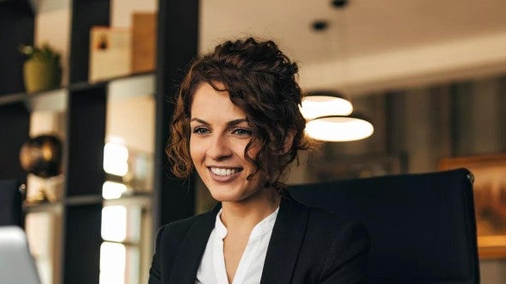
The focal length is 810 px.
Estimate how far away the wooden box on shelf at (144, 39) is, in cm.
315.8
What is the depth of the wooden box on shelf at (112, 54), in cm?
319.9
